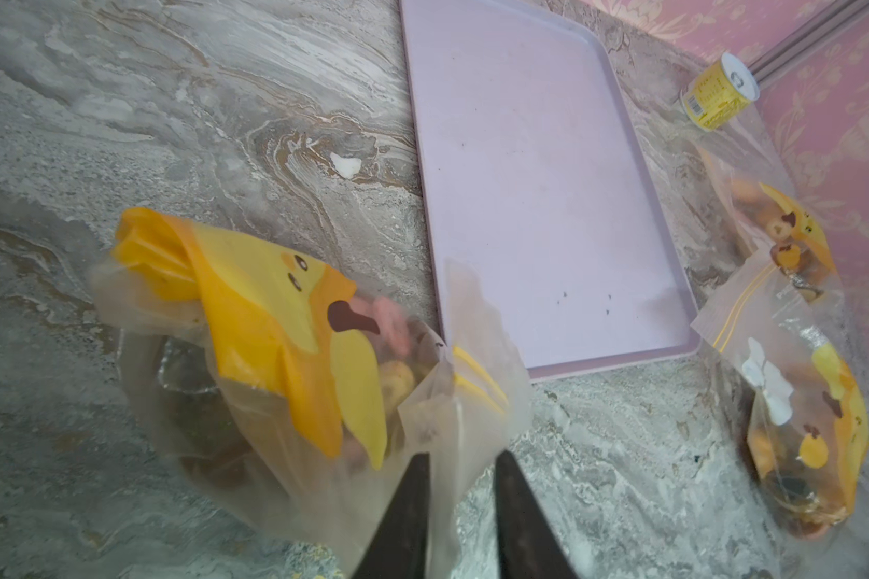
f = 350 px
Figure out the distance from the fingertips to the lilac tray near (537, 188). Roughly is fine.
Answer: 10 in
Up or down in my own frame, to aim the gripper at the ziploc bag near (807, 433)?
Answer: down
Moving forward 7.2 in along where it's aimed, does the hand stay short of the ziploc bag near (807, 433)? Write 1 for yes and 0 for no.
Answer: 0
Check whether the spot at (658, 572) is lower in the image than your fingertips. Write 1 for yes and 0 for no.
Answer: 1
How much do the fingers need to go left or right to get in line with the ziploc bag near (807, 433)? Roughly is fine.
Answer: right by 11 in
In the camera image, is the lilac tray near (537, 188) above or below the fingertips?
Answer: above
